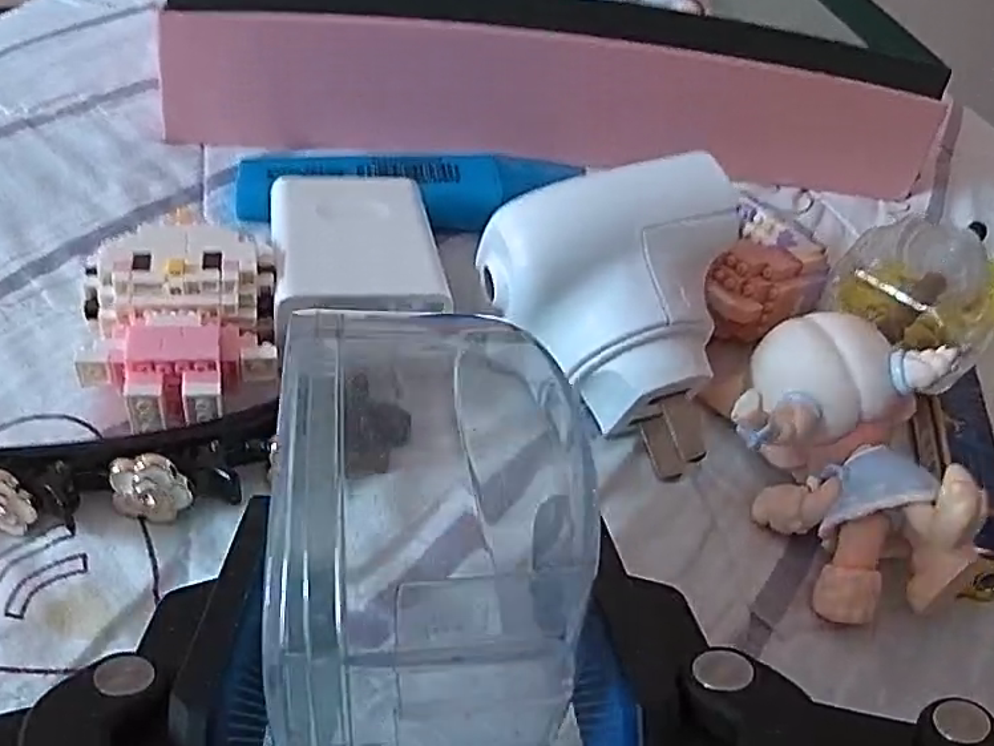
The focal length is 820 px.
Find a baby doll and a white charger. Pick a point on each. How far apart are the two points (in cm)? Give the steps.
Baby doll: pixel (825, 399), depth ≈ 16.1 cm
White charger: pixel (352, 238), depth ≈ 19.2 cm
Difference in the image plane ≈ 11.0 cm
Depth difference = 19.2 − 16.1 = 3.1 cm
Distance = √(difference in the image plane² + depth difference²) = √(11.0² + 3.1²) = 11.4 cm
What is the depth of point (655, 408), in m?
0.175
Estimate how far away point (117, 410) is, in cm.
16.8
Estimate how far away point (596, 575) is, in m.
0.097
